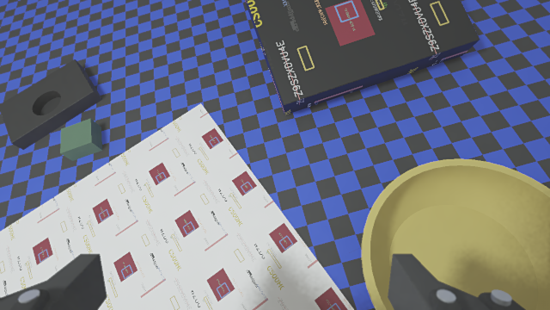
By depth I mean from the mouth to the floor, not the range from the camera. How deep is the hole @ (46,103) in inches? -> 0.4
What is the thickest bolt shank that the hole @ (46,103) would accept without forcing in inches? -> 1.1
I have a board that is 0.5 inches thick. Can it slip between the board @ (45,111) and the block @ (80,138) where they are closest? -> Yes
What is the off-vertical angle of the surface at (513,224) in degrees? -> 51
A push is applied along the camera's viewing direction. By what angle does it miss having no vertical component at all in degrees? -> 61
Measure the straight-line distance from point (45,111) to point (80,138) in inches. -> 2.8
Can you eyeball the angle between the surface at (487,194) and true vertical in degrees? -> 37
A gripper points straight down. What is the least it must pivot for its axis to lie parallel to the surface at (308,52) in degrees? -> 72
